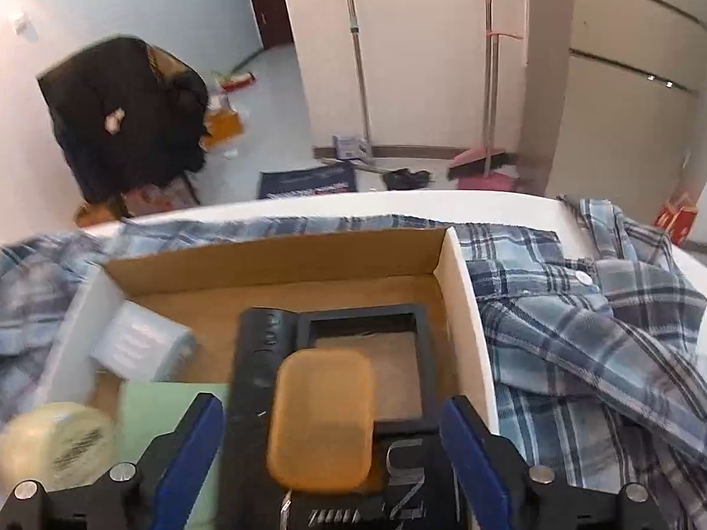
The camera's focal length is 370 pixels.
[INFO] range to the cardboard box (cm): 16
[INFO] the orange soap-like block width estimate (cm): 4
